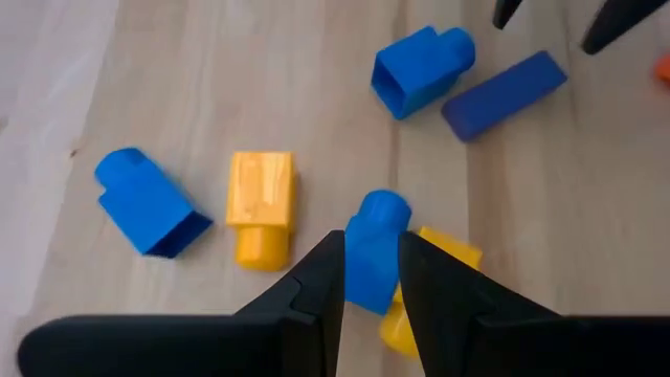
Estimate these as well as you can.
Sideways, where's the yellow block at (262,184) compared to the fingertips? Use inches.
Roughly 1.9 in to the left.

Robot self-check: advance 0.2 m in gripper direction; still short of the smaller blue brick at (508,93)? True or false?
False.

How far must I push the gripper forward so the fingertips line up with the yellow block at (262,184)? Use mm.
62 mm from the fingertips.

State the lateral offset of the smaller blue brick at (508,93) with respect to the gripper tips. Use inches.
Looks like 3.6 in to the right.

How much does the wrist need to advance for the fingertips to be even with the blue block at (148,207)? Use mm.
The blue block at (148,207) is 53 mm ahead.

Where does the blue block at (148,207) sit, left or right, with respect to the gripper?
Left, I think.

